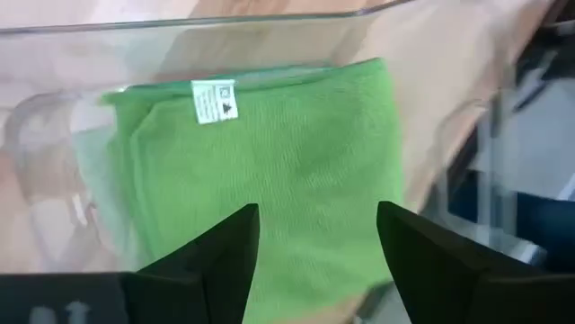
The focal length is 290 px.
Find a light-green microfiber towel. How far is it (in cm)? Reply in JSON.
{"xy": [302, 157], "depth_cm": 19.5}
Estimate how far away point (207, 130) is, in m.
0.175
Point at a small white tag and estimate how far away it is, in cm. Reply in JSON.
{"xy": [214, 95], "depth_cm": 17.4}
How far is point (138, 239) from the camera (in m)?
0.189
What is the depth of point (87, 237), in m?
0.187
